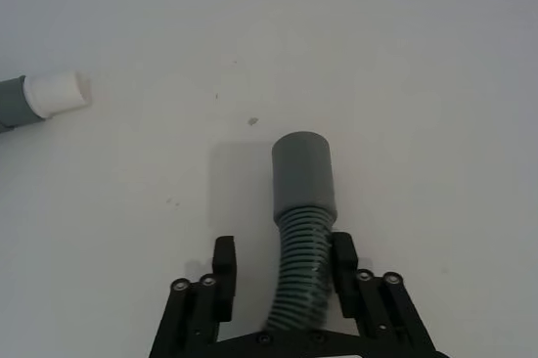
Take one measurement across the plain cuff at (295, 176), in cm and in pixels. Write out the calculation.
Physical span: about 2.7 cm
Opposite edges: (273, 177), (331, 175)
Apparent span = sqrt((331 - 273)^2 + (177 - 175)^2) = 58 px
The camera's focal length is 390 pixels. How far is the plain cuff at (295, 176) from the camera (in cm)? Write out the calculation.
Distance from the camera = focal length * physical span / apparent span = 390 * 2.7 / 58 = 18.2 cm
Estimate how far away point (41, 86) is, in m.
0.21
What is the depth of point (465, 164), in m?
0.19
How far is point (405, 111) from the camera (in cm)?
20.4
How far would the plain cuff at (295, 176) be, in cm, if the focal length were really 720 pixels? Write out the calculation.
Distance from the camera = focal length * physical span / apparent span = 720 * 2.7 / 58 = 33.5 cm
